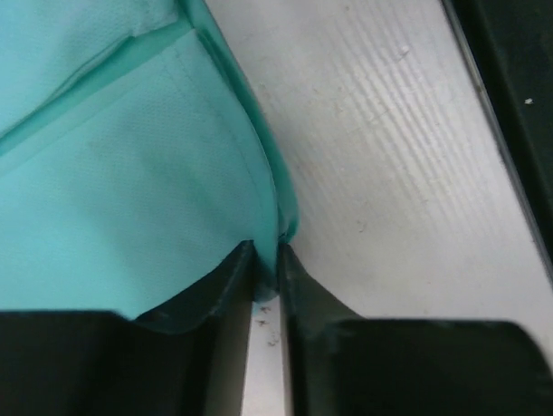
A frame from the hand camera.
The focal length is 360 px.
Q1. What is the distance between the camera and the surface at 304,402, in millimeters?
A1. I'd say 48 millimeters.

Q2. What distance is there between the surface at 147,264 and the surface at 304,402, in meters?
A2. roughly 0.122 meters

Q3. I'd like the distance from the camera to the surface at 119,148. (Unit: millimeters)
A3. It's 139 millimeters away.

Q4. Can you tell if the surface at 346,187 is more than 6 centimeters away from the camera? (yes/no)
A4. Yes

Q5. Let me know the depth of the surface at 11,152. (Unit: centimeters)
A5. About 14.4 centimeters from the camera.

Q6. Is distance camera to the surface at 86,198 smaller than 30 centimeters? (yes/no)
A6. Yes

